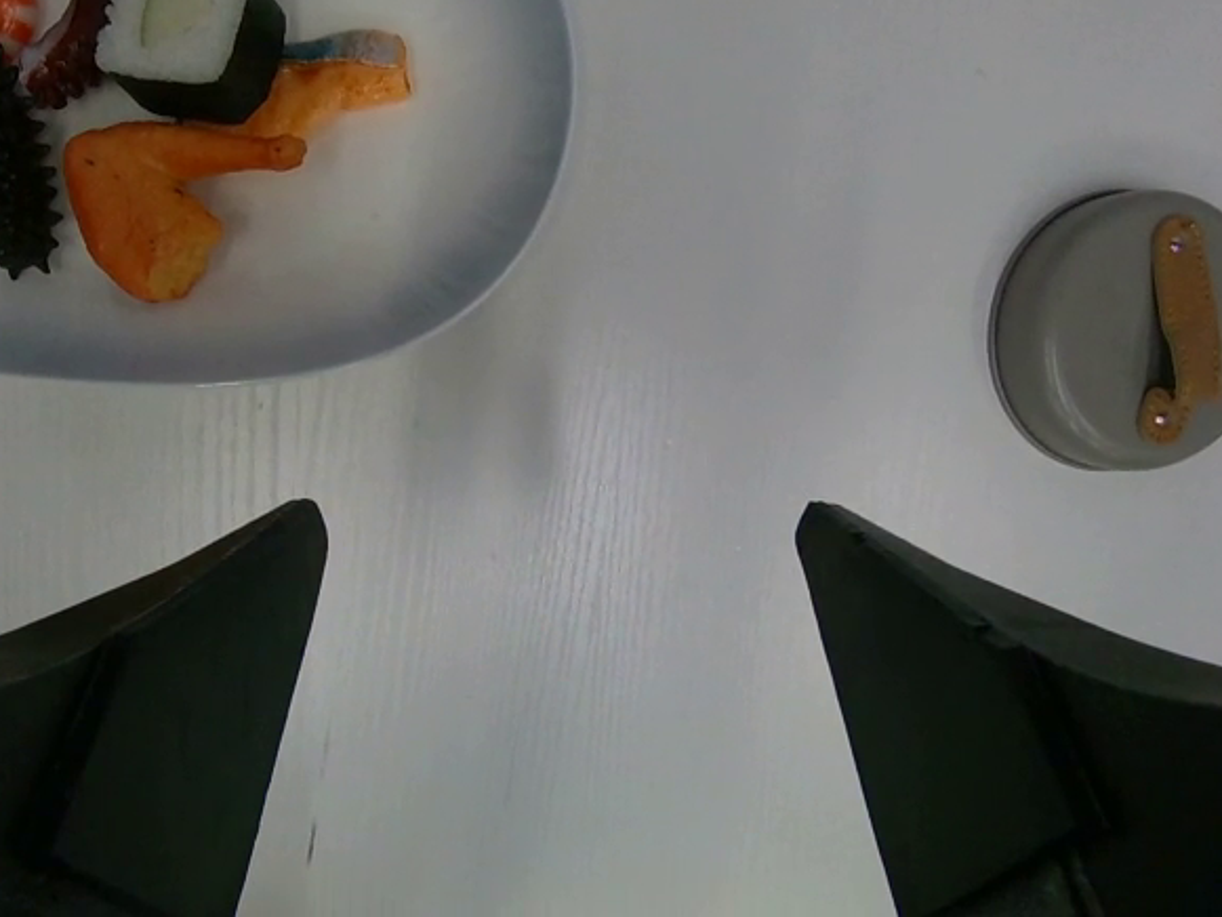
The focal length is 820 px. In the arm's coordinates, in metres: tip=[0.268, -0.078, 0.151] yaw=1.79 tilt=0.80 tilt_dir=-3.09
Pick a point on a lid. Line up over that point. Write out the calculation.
Lid: pixel (1117, 343)
Spot straight below the gripper: (503, 443)
Gap right in the picture ≈ 0.222 m
Gap up in the picture ≈ 0.038 m
Picture right, in the arm's axes = (cos(yaw), sin(yaw)) = (cos(1.79), sin(1.79)) = (-0.217, 0.976)
Picture up, in the arm's axes = (-sin(yaw), cos(yaw)) = (-0.976, -0.217)
Move = gap right · picture right + gap up · picture up = 0.222 · (-0.217, 0.976) + 0.038 · (-0.976, -0.217) = (-0.085, 0.208) m
Goal = tip + move = (0.268, -0.078) + (-0.085, 0.208) = (0.183, 0.130) m
Distance to move = √((-0.085)² + 0.208²) = 0.225 m
Lined up already (within 0.02 m)? 0.225 ≥ 0.02, so no
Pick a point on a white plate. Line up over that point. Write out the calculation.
White plate: pixel (352, 253)
Spot straight below the gripper: (503, 443)
Gap right in the picture ≈ -0.050 m
Gap up in the picture ≈ 0.063 m
Picture right, in the arm's axes = (cos(yaw), sin(yaw)) = (cos(1.79), sin(1.79)) = (-0.217, 0.976)
Picture up, in the arm's axes = (-sin(yaw), cos(yaw)) = (-0.976, -0.217)
Move = gap right · picture right + gap up · picture up = -0.050 · (-0.217, 0.976) + 0.063 · (-0.976, -0.217) = (-0.051, -0.062) m
Goal = tip + move = (0.268, -0.078) + (-0.051, -0.062) = (0.217, -0.140) m
Distance to move = √((-0.051)² + (-0.062)²) = 0.080 m
Lined up already (within 0.02 m)? 0.080 ≥ 0.02, so no
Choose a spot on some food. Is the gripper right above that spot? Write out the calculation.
Food: pixel (192, 38)
Spot straight below the gripper: (503, 443)
Gap right in the picture ≈ -0.090 m
Gap up in the picture ≈ 0.117 m
Picture right, in the arm's axes = (cos(yaw), sin(yaw)) = (cos(1.79), sin(1.79)) = (-0.217, 0.976)
Picture up, in the arm's axes = (-sin(yaw), cos(yaw)) = (-0.976, -0.217)
Move = gap right · picture right + gap up · picture up = -0.090 · (-0.217, 0.976) + 0.117 · (-0.976, -0.217) = (-0.095, -0.113) m
Goal = tip + move = (0.268, -0.078) + (-0.095, -0.113) = (0.173, -0.191) m
Distance to move = √((-0.095)² + (-0.113)²) = 0.148 m
Lined up (within 0.02 m)? 0.148 ≥ 0.02, so no
